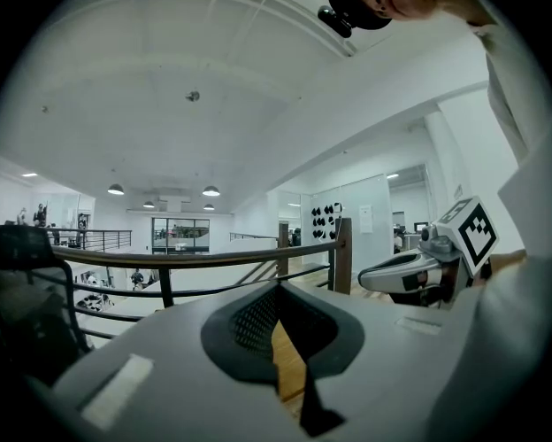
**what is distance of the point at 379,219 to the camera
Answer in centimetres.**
257.9 centimetres

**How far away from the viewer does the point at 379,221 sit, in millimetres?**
2557 millimetres

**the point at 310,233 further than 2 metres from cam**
yep

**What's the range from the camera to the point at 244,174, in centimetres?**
412.2 centimetres

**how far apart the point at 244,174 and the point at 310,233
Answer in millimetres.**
2896 millimetres

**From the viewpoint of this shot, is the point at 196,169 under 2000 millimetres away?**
nope

